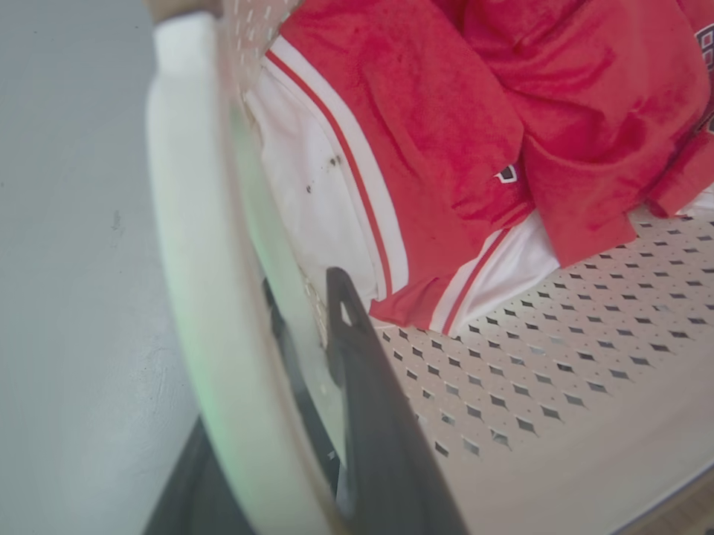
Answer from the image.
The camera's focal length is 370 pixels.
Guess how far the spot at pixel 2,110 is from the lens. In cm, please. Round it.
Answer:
~32 cm
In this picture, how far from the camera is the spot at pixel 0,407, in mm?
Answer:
~339 mm
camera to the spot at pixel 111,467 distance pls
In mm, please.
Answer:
~377 mm
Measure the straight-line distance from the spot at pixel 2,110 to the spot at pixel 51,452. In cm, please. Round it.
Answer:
~37 cm
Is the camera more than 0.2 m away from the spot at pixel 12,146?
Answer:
yes
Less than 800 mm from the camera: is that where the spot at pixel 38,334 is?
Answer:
yes
